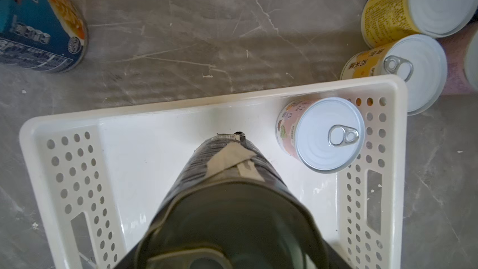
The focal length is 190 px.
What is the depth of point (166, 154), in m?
0.246
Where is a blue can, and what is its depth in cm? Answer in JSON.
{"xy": [22, 25], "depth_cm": 14.8}
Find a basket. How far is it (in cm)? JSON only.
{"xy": [106, 160], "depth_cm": 24.1}
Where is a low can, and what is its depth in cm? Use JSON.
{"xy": [320, 127], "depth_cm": 19.2}
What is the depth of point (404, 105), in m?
0.174
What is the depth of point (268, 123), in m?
0.250
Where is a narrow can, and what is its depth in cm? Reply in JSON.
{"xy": [413, 58], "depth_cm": 19.1}
